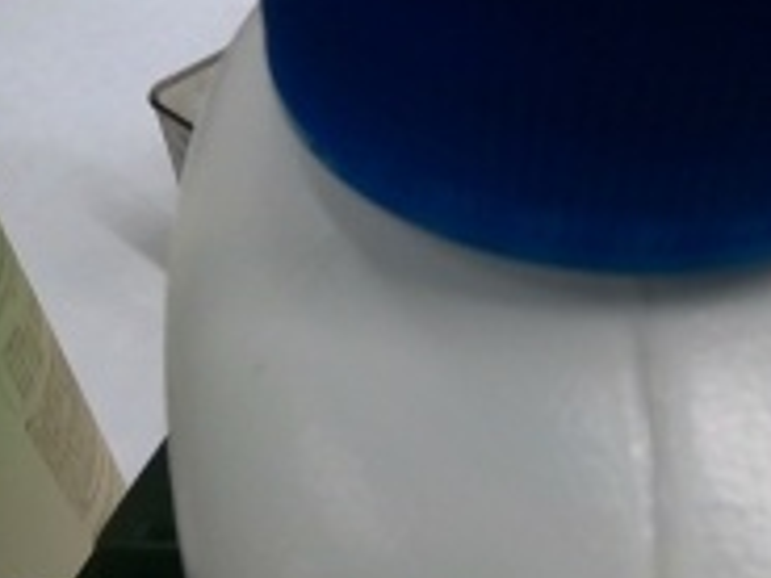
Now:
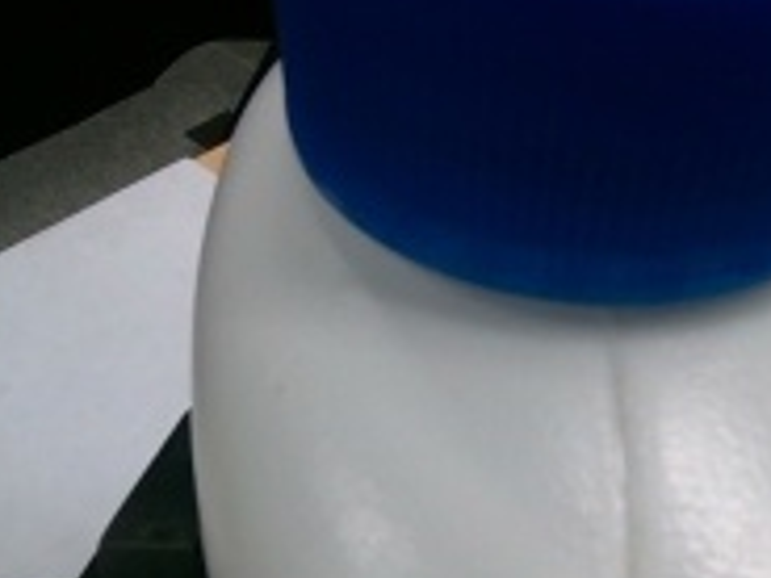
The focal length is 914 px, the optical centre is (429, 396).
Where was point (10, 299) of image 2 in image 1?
[15, 19]
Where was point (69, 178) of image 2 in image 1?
hidden
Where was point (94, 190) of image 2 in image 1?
hidden
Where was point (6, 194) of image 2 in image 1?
out of view
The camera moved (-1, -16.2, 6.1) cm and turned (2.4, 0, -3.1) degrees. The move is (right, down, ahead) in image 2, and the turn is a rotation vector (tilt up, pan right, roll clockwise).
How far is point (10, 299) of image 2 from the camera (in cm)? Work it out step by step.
Same point in image 1: (15, 19)
Lens distortion: small
With the camera's turn undone = (15, 19) rotated by (-2.4, 0, 3.1) degrees = (42, 42)
Disparity in y = 42 − 299 = -257 px
Pixels from centre = 42 − 396 = -354 px
Depth = (focal length × move down − pixels from centre × move ahead) ÷ disparity = (914 × (-16.2) − (-354) × 6.1) ÷ (-257) = (-14806.8 − (-2159.4)) ÷ (-257) = -12647.4 ÷ (-257) = 49.2 cm
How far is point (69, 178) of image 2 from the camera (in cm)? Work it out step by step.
Same point in image 1: hidden, so can't triangulate
Estimated depth ≈ 152.7 cm
